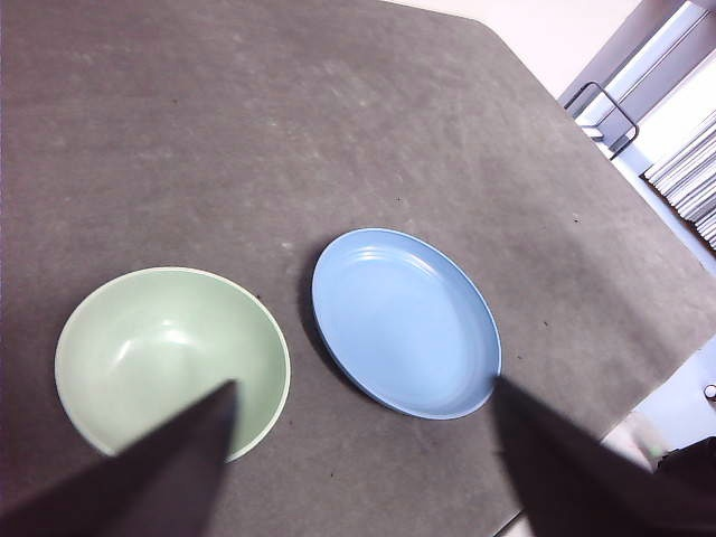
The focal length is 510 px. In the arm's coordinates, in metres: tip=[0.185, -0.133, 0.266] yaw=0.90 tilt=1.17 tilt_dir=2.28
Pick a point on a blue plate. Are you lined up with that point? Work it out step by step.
Blue plate: at (406, 323)
Spot straight below the gripper: below the picture
Gap right in the picture: about 0.147 m
Gap up in the picture: about 0.234 m
Picture right, in the arm's axes = (cos(yaw), sin(yaw)) = (cos(0.90), sin(0.90)) = (0.622, 0.783)
Picture up, in the arm's axes = (-sin(yaw), cos(yaw)) = (-0.783, 0.622)
Move = gap right * picture right + gap up * picture up = 0.147 * (0.622, 0.783) + 0.234 * (-0.783, 0.622) = (-0.092, 0.261) m
Goal = tip + move = (0.185, -0.133) + (-0.092, 0.261) = (0.093, 0.128) m
Length of the move = sqrt((-0.092)^2 + 0.261^2) = 0.277 m
Lined up (within 0.02 m)? 0.277 >= 0.02, so no
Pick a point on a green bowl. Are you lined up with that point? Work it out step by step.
Green bowl: at (160, 335)
Spot straight below the gripper: below the picture
Gap right in the picture: about -0.059 m
Gap up in the picture: about 0.150 m
Picture right, in the arm's axes = (cos(yaw), sin(yaw)) = (cos(0.90), sin(0.90)) = (0.622, 0.783)
Picture up, in the arm's axes = (-sin(yaw), cos(yaw)) = (-0.783, 0.622)
Move = gap right * picture right + gap up * picture up = -0.059 * (0.622, 0.783) + 0.150 * (-0.783, 0.622) = (-0.154, 0.047) m
Goal = tip + move = (0.185, -0.133) + (-0.154, 0.047) = (0.031, -0.086) m
Length of the move = sqrt((-0.154)^2 + 0.047^2) = 0.161 m
Lined up (within 0.02 m)? 0.161 >= 0.02, so no
